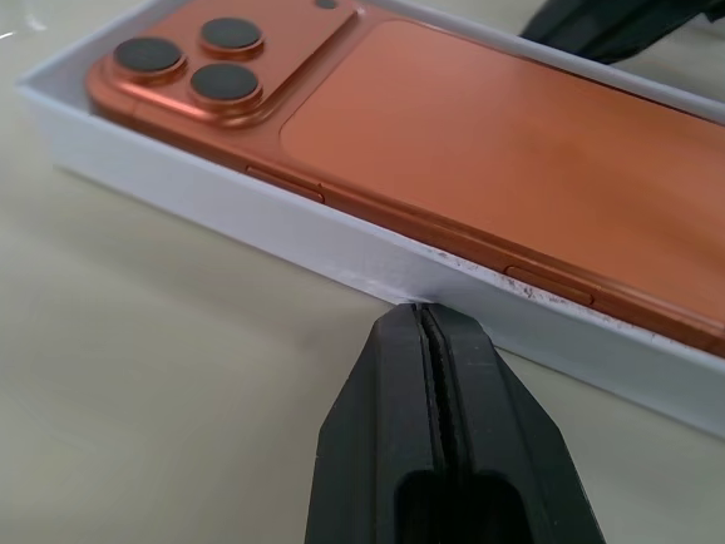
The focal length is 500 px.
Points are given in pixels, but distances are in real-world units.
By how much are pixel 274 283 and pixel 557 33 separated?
11.4cm

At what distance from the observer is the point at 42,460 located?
0.08 metres

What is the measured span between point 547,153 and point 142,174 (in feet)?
0.29

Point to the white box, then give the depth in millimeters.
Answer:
(348, 256), 97 millimeters

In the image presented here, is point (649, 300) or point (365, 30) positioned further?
point (365, 30)

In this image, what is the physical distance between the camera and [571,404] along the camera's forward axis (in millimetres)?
92

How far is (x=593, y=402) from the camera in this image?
0.09 meters

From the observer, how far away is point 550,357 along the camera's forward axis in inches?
3.64

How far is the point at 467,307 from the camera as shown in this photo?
0.09 meters

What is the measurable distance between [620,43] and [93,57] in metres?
0.14

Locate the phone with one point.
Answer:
[474,161]

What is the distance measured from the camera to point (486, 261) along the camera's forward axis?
93 mm

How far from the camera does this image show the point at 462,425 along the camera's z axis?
0.201 ft

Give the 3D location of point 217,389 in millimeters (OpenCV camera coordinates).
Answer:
(-27, 22, 92)

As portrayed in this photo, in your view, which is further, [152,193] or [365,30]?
[365,30]

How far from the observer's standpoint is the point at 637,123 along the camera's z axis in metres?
0.12

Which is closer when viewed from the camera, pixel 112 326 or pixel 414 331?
pixel 414 331

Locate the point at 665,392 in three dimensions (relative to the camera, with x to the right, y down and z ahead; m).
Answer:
(0.056, 0.022, 0.089)

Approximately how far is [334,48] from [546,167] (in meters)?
0.06
